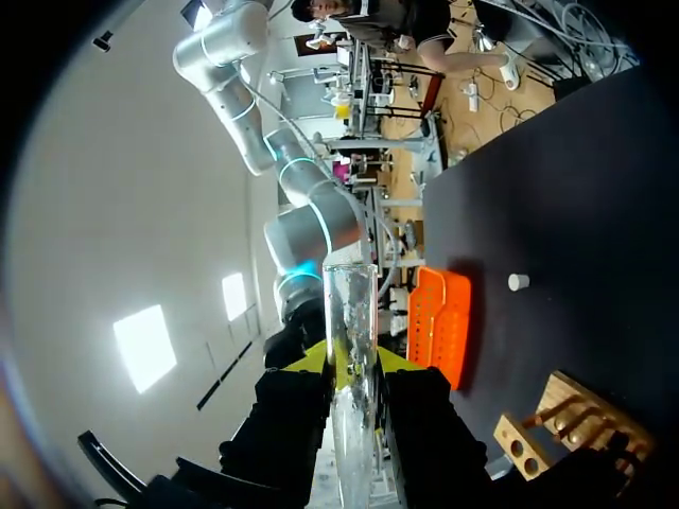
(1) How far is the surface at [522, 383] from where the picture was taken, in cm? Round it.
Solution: 22 centimetres
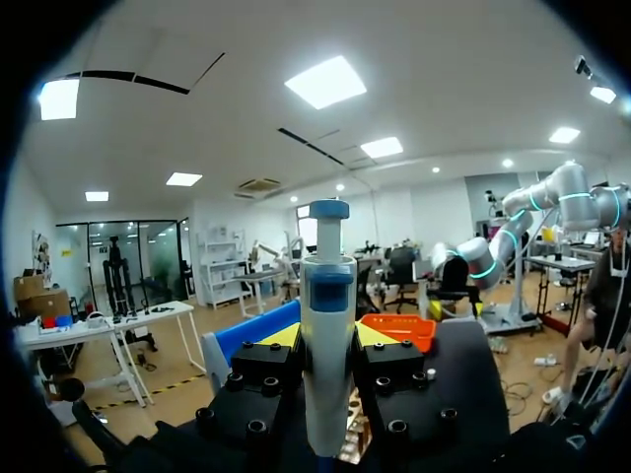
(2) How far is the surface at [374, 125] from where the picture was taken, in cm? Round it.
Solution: 240 centimetres
